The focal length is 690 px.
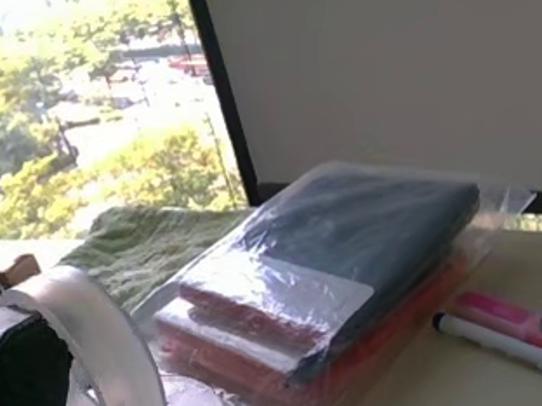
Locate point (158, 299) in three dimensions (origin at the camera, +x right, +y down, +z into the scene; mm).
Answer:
(-95, 83, 579)

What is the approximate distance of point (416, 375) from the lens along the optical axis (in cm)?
48.9

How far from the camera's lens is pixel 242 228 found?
617 mm

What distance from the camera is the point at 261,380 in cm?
47.4

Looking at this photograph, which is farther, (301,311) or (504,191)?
(504,191)

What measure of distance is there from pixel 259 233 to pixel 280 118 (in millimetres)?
462

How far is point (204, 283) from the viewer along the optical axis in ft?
1.820

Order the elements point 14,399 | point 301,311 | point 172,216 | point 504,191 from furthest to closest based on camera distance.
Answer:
1. point 172,216
2. point 504,191
3. point 301,311
4. point 14,399

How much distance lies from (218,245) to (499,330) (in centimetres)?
23.7

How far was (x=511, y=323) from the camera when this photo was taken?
49.6cm

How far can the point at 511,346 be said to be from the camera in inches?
18.89

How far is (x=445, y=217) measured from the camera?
57.0 cm

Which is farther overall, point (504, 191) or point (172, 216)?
point (172, 216)

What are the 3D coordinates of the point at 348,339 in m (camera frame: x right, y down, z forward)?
(0.053, 0.094, 0.474)

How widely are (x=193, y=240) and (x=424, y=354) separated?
36.2 centimetres

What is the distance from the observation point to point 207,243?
77.4 cm

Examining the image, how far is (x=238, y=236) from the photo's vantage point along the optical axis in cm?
60.6

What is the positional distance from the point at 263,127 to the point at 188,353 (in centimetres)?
57.3

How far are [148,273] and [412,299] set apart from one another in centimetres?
31.8

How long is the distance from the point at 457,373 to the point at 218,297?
184mm

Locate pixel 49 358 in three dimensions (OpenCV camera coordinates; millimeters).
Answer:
(-28, 20, 84)

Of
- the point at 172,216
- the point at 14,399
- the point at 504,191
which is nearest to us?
the point at 14,399

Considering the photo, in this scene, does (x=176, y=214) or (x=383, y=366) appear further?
(x=176, y=214)
